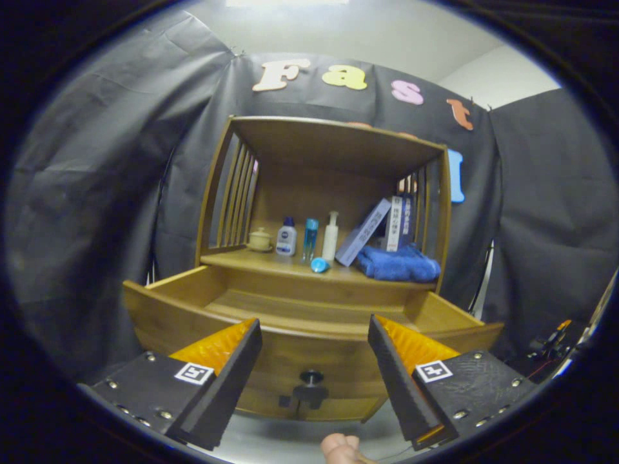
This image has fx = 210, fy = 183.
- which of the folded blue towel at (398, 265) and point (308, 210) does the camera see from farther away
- I'd go with point (308, 210).
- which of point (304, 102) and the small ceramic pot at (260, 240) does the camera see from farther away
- I'd go with point (304, 102).
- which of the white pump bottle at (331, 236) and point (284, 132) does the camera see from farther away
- I'd go with the white pump bottle at (331, 236).
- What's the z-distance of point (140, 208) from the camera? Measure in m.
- 0.596 m, roughly.
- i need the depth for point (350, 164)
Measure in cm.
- About 67.1 cm from the camera.
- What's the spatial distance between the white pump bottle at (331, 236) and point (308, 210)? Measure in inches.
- Around 5.9 in.
